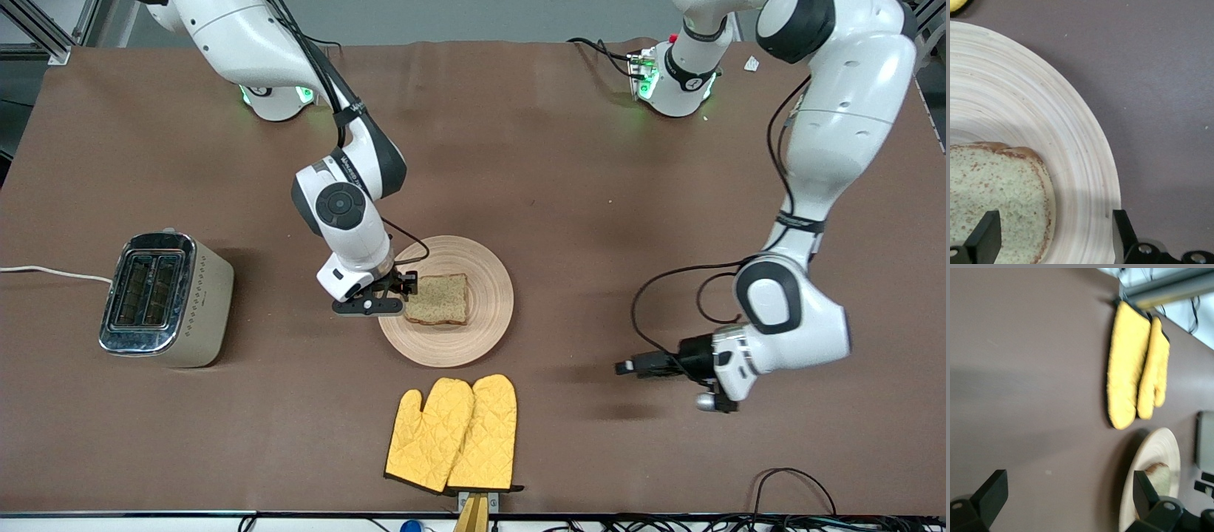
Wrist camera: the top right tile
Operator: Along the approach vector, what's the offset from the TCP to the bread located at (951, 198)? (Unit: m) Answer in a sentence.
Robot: The forward offset of the bread located at (951, 198) from the gripper's fingertips along the tool axis is 0.062 metres.
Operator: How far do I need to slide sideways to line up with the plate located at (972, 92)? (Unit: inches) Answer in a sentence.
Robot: Lining my fingers up with the plate located at (972, 92) takes a sideways move of 2.9 inches to the left.
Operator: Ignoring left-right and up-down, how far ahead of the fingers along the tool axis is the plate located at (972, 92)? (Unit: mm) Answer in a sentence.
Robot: The forward offset of the plate located at (972, 92) from the gripper's fingertips along the tool axis is 76 millimetres.
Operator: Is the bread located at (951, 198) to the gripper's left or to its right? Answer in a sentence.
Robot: With respect to the fingers, the bread located at (951, 198) is located on the left.
